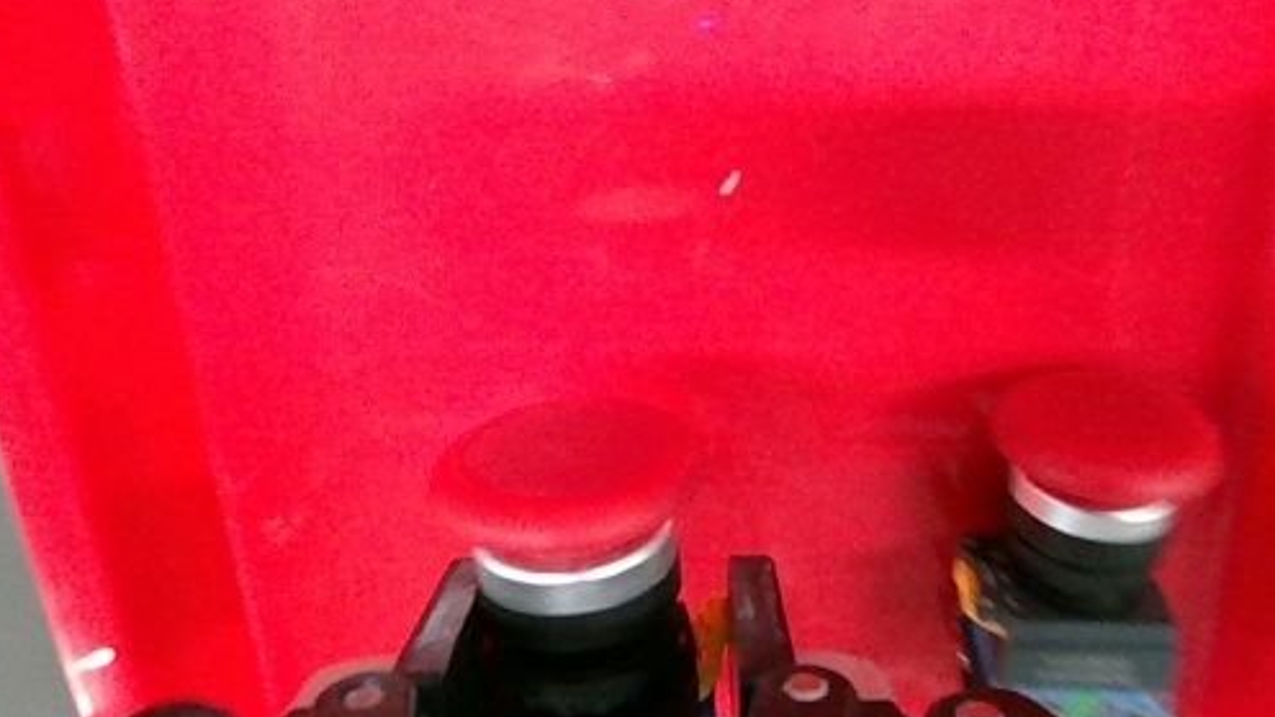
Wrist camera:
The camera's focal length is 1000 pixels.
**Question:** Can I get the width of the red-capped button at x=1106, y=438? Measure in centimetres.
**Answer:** 3.9 cm

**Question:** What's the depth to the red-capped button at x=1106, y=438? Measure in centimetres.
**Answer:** 17.9 cm

